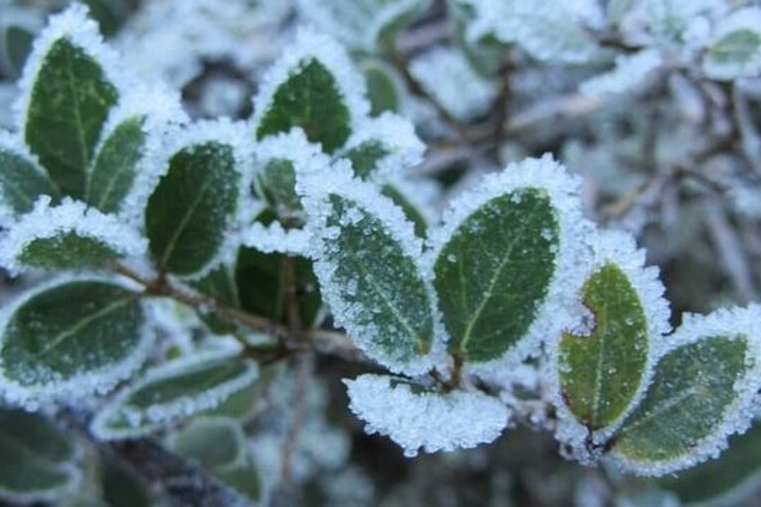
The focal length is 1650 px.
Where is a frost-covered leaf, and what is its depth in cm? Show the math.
Position in the image: (371, 271)
Endpoints: (326, 173), (419, 372)
Apparent span = √((419 - 326)² + (372 - 173)²) = 220 px
True span ≈ 3.2 cm
Distance from the camera = focal length × true span / apparent span = 1650 × 3.2 / 220 = 24.0 cm
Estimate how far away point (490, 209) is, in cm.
23.9
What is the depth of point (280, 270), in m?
0.282
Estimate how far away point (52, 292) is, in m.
0.267
